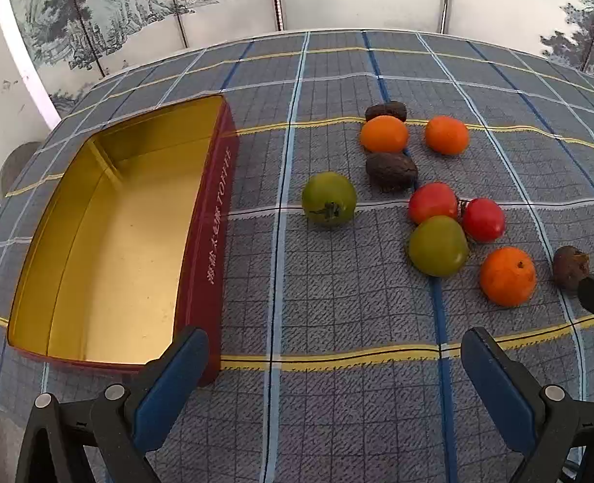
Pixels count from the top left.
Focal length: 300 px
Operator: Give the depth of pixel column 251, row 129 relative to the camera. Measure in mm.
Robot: 287mm
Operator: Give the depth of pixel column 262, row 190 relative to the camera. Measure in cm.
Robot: 23.4cm
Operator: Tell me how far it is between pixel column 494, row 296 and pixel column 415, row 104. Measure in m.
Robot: 0.228m
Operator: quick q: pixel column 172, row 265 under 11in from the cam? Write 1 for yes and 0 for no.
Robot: 1
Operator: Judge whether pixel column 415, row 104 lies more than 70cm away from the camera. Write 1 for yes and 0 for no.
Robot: 0
